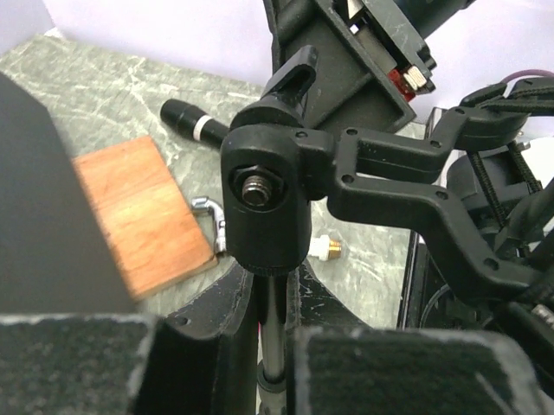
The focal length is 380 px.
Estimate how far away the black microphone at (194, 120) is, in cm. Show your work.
True size ≈ 4.4 cm
Edge pixels: (184, 138), (201, 109)
Apparent size = √((201 − 184)² + (138 − 109)²) = 34 px
Distance from the camera = focal length × true size / apparent size = 380 × 4.4 / 34 = 49.2 cm
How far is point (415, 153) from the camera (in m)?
0.12
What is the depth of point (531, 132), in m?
0.55
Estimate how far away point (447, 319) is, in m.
0.37
